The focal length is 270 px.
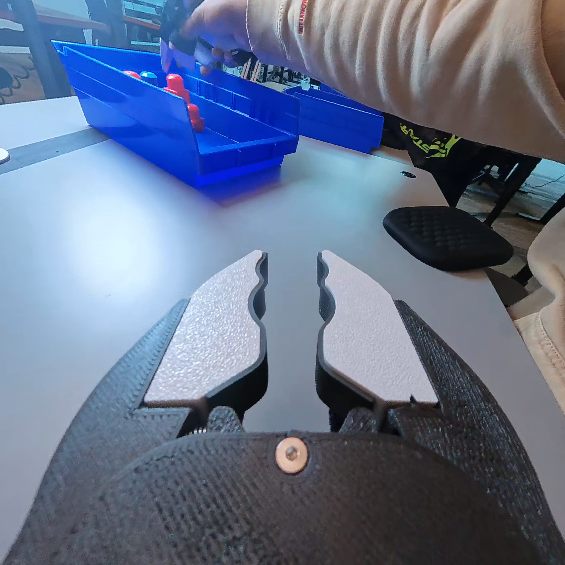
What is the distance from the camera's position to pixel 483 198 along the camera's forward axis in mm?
2762

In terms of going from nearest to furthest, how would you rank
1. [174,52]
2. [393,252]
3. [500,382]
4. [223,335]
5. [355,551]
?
1. [355,551]
2. [223,335]
3. [500,382]
4. [393,252]
5. [174,52]

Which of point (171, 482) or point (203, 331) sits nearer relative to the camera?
point (171, 482)

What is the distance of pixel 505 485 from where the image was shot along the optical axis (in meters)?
0.05

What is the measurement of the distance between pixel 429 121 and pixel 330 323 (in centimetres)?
35.4

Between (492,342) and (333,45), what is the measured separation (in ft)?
1.20

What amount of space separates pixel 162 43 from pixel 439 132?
2.602ft

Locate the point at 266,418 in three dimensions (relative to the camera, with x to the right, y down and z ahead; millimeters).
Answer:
(-9, 80, 163)

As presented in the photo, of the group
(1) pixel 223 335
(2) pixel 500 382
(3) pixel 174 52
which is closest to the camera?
(1) pixel 223 335

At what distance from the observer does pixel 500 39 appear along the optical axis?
0.738ft

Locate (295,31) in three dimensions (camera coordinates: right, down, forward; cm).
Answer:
(1.7, -31.2, 31.9)

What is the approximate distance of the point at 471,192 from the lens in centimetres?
285.1

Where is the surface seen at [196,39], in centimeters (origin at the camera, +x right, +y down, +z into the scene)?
(-12.8, -36.7, 39.4)

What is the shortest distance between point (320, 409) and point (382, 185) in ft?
1.47

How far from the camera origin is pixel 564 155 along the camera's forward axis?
273 mm

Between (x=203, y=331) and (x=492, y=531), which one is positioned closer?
(x=492, y=531)

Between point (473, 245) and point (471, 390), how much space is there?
0.34m

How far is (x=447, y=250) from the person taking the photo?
0.31 metres

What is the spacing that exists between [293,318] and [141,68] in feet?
1.74

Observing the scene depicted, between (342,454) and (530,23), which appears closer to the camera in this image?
(342,454)

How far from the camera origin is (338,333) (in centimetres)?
8.1

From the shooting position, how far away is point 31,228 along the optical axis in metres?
0.24

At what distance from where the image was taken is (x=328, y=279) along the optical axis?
0.340 ft
